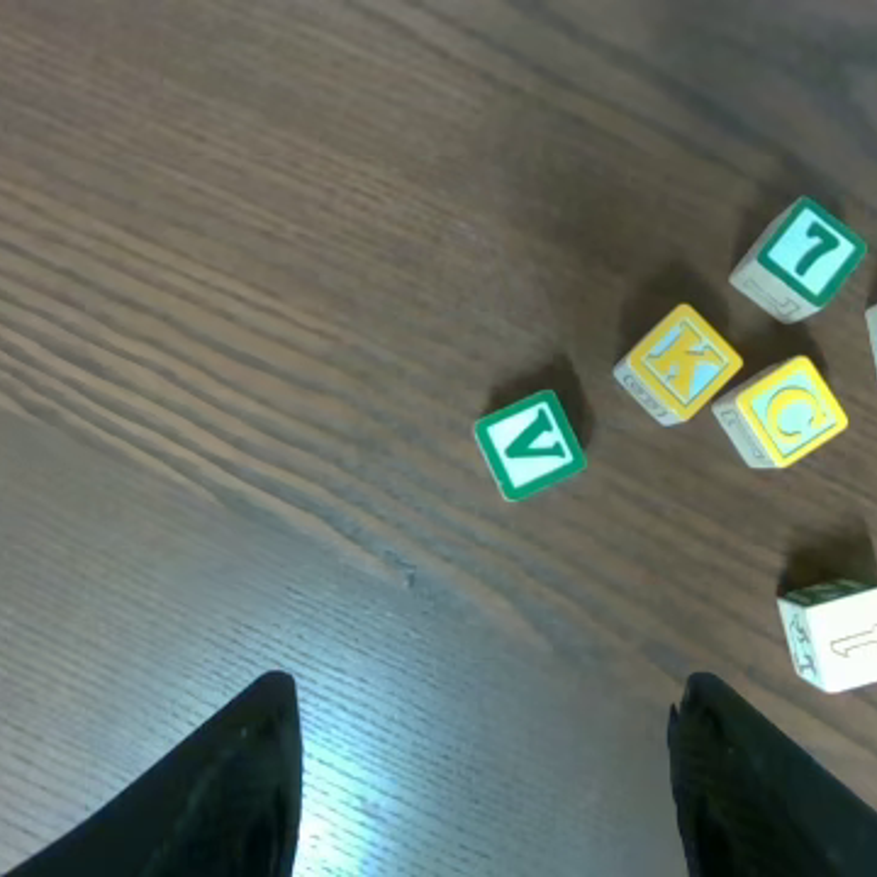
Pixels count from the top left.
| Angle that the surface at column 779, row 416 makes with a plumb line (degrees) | 88° |
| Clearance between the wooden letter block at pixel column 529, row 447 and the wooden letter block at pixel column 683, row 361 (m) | 0.025 meters |
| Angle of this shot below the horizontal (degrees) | 86° |
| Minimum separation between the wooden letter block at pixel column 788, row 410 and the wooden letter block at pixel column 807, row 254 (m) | 0.017 meters |
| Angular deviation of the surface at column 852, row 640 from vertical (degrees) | 88° |
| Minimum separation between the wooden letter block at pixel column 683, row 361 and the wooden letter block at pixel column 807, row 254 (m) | 0.026 meters |
